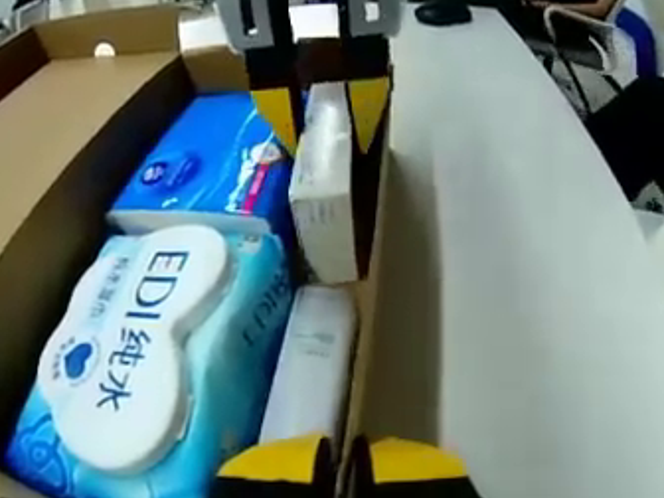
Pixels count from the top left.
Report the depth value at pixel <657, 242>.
24.6cm.
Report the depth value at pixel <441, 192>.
28.1cm.
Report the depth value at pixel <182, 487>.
11.1cm.
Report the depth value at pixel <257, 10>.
17.0cm.
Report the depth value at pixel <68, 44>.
26.8cm.
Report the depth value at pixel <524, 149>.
31.4cm.
